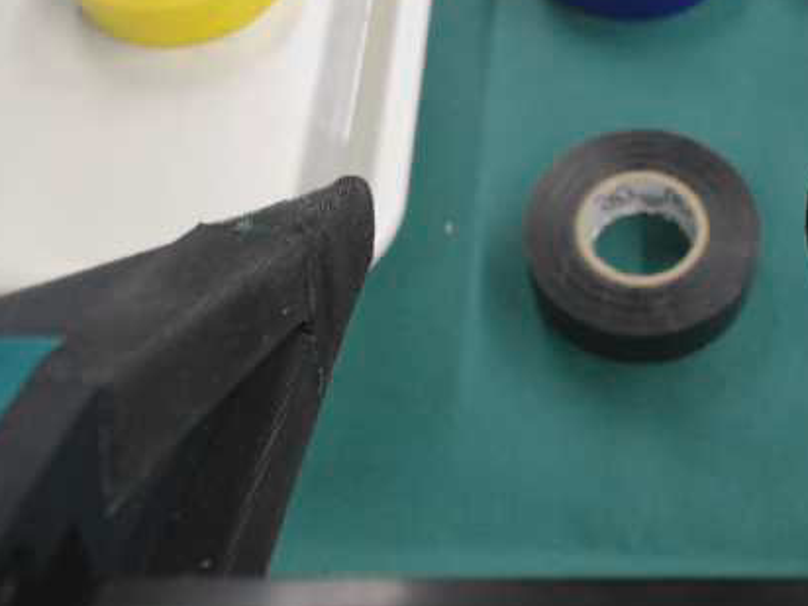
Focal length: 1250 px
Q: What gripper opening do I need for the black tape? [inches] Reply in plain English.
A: 2.5in or so.
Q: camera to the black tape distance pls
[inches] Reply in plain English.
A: Looks like 13.2in.
